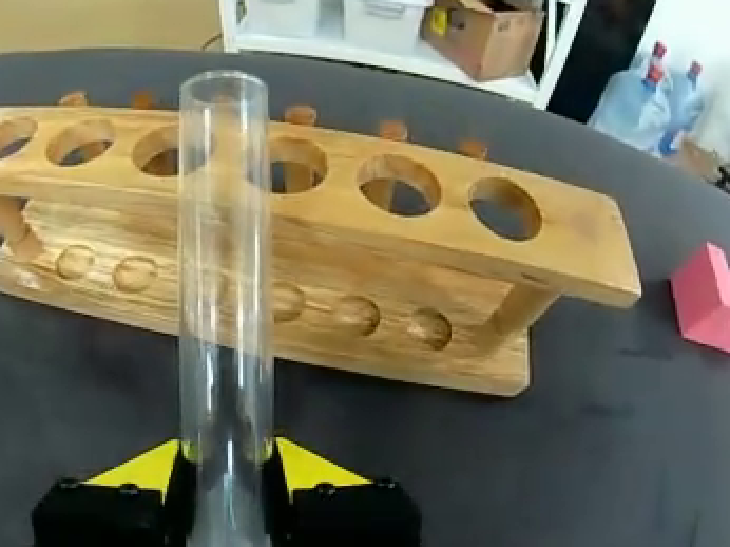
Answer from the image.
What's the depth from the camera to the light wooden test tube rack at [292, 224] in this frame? 10.0 cm
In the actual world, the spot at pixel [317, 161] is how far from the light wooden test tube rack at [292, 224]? 2.4 cm
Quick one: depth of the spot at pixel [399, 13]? 125.1 cm
